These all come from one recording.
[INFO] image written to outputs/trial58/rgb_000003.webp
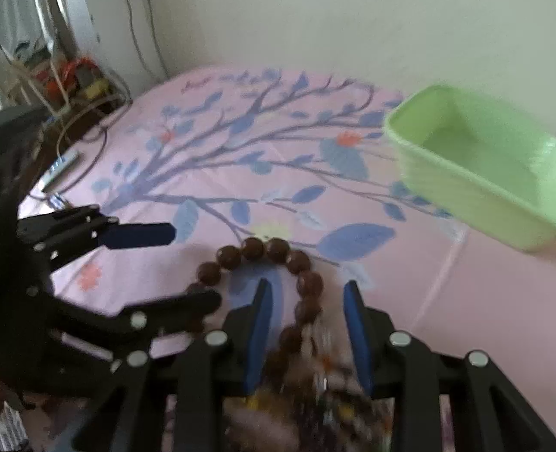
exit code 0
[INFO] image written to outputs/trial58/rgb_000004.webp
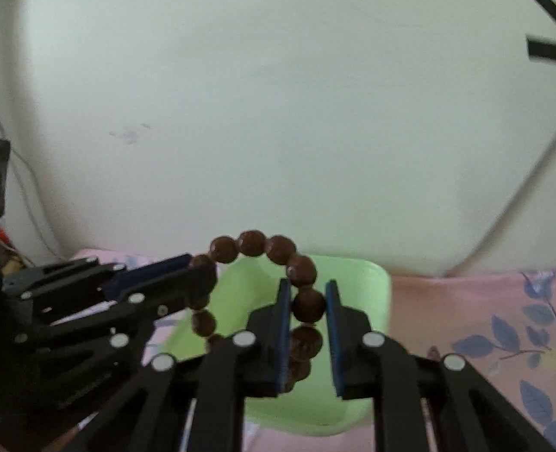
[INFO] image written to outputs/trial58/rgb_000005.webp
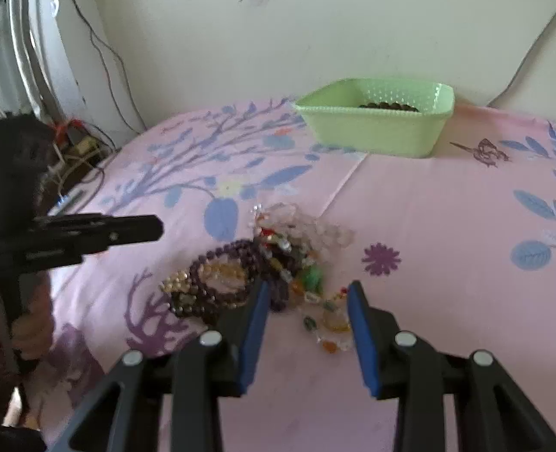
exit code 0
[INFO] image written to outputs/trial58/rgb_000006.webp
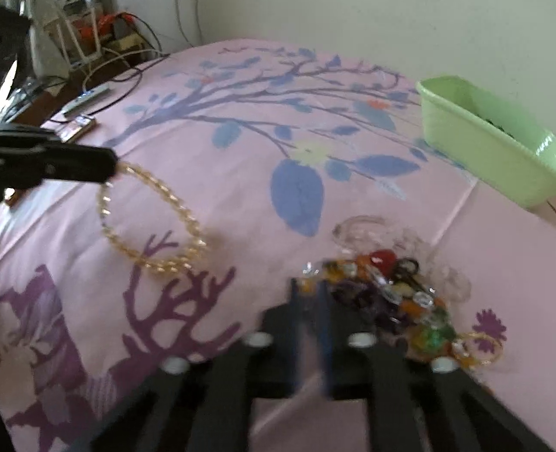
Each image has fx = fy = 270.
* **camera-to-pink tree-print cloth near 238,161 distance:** 19.7 cm.
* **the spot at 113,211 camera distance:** 17.3 cm.
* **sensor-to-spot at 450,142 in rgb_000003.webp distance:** 22.4 cm.
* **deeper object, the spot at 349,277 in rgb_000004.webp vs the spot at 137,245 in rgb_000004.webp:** The spot at 137,245 in rgb_000004.webp.
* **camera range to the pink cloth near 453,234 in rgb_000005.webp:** 15.6 cm.
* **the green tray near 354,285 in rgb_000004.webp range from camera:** 25.0 cm.
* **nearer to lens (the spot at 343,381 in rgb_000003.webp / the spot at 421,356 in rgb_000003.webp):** The spot at 421,356 in rgb_000003.webp.
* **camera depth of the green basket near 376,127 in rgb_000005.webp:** 22.9 cm.
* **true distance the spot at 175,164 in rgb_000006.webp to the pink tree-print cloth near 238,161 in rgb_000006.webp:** 5.3 cm.
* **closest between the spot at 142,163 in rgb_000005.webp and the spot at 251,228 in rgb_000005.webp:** The spot at 251,228 in rgb_000005.webp.
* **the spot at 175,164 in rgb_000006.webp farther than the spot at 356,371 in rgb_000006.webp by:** 13.3 cm.
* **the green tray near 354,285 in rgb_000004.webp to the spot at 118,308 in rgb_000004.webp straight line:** 21.5 cm.
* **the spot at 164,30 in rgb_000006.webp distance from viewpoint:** 53.8 cm.
